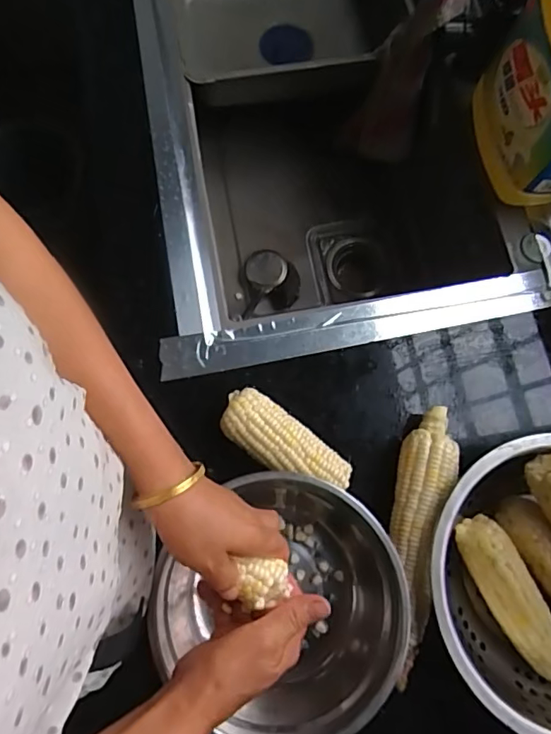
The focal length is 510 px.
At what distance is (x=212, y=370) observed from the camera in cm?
57.1

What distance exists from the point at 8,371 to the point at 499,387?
545 mm

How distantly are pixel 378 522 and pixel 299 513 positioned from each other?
0.08 meters

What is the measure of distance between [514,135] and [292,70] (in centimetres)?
32.0

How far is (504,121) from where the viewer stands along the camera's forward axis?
59.2 cm

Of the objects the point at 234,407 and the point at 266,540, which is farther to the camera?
the point at 234,407

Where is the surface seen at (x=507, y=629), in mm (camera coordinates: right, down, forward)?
(222, 252, 520)

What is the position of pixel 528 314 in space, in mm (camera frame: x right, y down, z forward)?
(301, -64, 629)

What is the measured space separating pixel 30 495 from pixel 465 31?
73.8cm

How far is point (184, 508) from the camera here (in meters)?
0.35

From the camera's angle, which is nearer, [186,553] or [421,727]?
[186,553]

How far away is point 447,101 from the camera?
0.73 metres

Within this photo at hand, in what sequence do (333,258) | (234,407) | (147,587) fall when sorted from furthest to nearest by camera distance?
(333,258), (234,407), (147,587)

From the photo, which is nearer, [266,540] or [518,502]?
[266,540]

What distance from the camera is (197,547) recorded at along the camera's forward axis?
35.1 centimetres

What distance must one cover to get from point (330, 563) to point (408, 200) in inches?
22.48

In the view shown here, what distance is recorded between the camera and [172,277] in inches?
23.01

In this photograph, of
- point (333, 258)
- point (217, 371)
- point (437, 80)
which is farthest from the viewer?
point (333, 258)

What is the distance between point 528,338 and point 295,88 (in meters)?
0.49

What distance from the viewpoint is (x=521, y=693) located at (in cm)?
51.3

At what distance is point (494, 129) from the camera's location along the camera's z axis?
2.019 feet

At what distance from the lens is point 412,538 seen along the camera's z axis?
1.667 feet

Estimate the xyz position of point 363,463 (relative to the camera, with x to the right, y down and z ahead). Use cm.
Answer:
(9.5, 10.5, 57.1)
